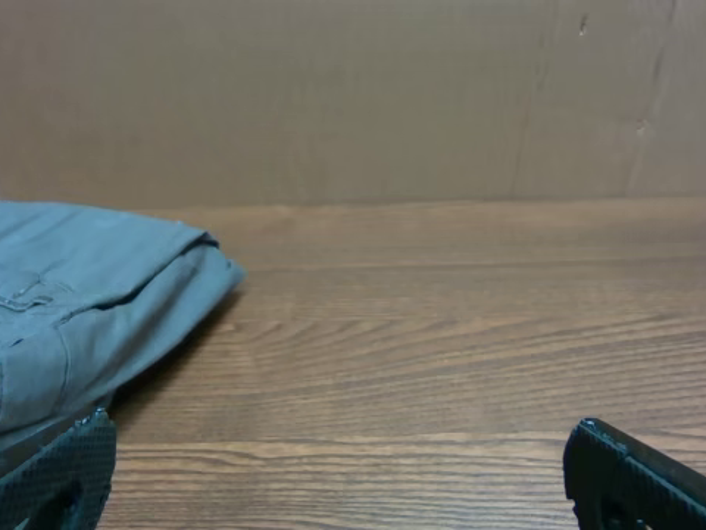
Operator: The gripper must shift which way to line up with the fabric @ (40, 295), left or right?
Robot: Left.
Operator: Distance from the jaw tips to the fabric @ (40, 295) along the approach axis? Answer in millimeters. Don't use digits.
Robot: Two hundred seventeen millimetres.
